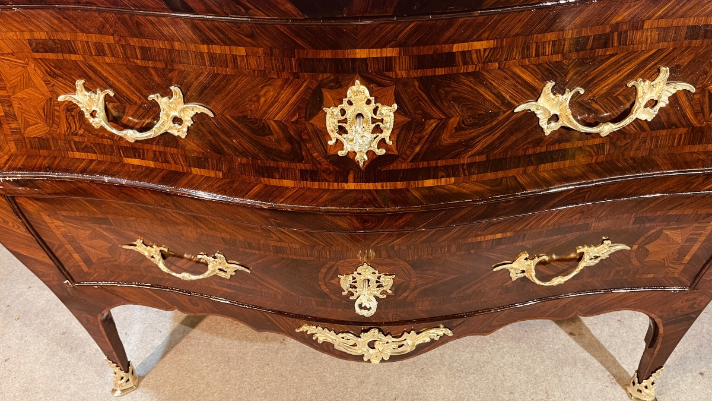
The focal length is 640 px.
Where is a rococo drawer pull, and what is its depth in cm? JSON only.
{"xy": [605, 128], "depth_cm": 71.6}
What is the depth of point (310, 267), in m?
0.83
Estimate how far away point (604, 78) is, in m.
0.69
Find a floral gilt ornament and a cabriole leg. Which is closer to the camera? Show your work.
Floral gilt ornament: pixel (359, 123), depth ≈ 68.2 cm
Cabriole leg: pixel (658, 352), depth ≈ 101.0 cm
Depths: 68.2 < 101.0
Closer to the camera: floral gilt ornament
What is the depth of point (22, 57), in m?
0.72
